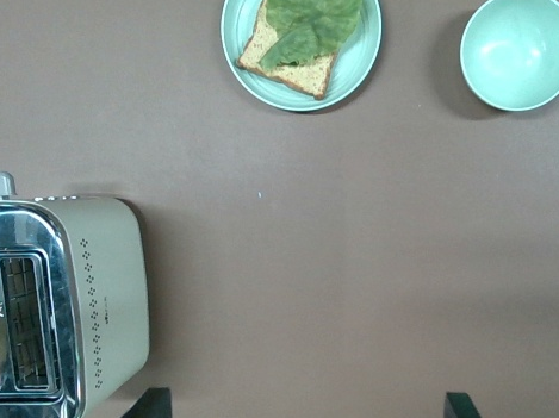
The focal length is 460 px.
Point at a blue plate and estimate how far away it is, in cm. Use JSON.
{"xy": [355, 58], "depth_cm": 57.6}
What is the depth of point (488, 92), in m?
0.566
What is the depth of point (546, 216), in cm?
60.1
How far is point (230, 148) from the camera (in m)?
0.609
